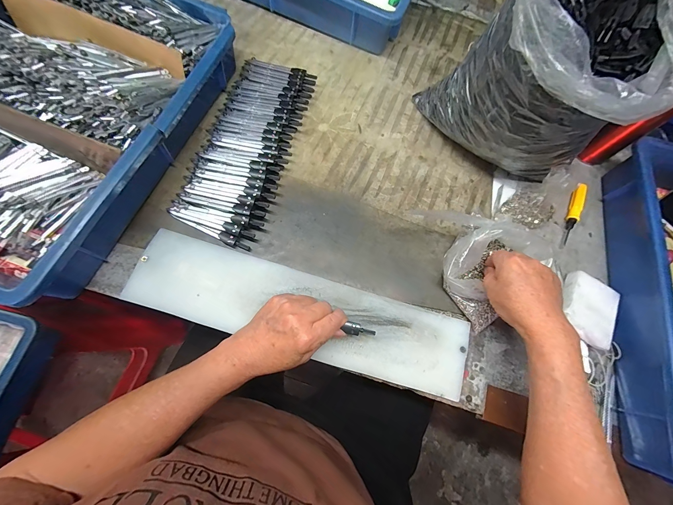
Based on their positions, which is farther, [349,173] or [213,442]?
[349,173]

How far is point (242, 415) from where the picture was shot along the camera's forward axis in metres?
0.33

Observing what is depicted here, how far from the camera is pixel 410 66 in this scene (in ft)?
1.61

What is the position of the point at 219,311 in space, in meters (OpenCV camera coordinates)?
(-0.133, 0.067, 0.329)

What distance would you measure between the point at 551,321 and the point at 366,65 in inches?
18.09

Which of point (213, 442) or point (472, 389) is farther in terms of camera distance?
point (472, 389)

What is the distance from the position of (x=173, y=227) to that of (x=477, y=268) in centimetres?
39.2

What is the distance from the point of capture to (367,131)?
445mm

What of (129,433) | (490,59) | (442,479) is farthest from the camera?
(442,479)

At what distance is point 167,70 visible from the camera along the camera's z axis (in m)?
0.36

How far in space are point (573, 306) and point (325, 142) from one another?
1.297ft

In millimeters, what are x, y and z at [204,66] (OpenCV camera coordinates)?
(-164, -232, 360)

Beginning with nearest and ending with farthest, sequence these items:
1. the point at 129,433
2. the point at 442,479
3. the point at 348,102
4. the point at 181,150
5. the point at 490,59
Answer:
the point at 129,433 → the point at 490,59 → the point at 181,150 → the point at 348,102 → the point at 442,479

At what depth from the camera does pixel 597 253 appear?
41.6 cm

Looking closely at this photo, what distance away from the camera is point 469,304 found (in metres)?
0.36

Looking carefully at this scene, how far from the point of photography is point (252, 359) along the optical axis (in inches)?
11.13

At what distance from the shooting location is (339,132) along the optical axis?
17.31 inches

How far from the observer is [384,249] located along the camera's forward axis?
0.39 m

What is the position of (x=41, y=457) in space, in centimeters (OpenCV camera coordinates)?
(-23.6, 16.4, 23.1)

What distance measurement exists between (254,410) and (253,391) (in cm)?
7.7

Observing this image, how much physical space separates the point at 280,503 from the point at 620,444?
38.3cm

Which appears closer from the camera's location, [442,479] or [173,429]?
[173,429]

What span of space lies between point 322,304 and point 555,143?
1.059 ft
